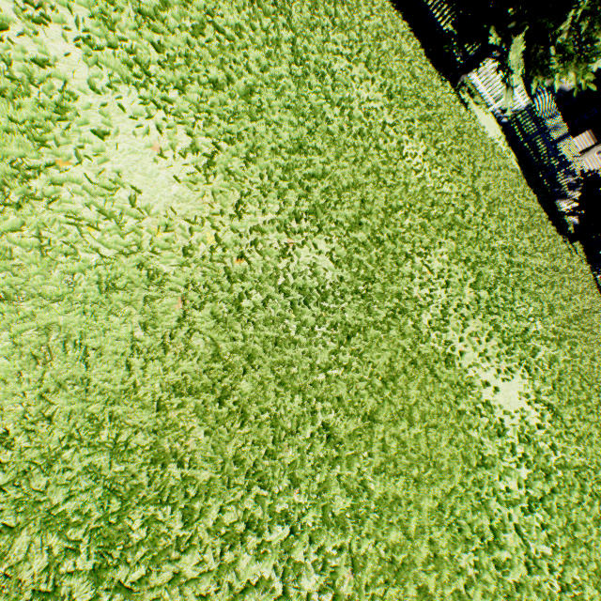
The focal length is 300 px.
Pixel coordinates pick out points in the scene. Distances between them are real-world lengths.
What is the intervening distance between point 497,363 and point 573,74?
10620mm

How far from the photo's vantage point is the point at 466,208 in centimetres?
725

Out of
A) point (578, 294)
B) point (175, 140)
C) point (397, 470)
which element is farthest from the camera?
point (578, 294)

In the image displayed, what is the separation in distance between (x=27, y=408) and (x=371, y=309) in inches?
127

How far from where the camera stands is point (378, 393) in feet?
10.7

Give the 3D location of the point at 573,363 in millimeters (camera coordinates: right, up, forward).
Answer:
(7284, -1692, 8023)

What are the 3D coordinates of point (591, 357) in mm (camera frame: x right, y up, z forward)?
(9113, -1781, 9422)

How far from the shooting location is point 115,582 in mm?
1641

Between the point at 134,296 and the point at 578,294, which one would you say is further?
the point at 578,294

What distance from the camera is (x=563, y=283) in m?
10.8

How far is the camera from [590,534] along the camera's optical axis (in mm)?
5133

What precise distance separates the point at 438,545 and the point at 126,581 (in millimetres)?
2923

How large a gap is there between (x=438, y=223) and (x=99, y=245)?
18.8ft

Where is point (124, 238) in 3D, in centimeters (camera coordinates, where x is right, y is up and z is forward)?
(-137, 48, 233)

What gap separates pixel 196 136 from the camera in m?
3.14

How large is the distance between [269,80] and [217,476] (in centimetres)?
478

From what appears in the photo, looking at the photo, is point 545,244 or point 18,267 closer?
point 18,267

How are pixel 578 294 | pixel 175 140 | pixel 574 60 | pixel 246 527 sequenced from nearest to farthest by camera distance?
pixel 246 527, pixel 175 140, pixel 574 60, pixel 578 294

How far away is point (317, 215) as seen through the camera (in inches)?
151

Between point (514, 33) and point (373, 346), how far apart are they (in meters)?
11.8

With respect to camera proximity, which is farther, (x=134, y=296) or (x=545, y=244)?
(x=545, y=244)

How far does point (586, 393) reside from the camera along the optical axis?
778 cm

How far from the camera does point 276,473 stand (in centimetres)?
236
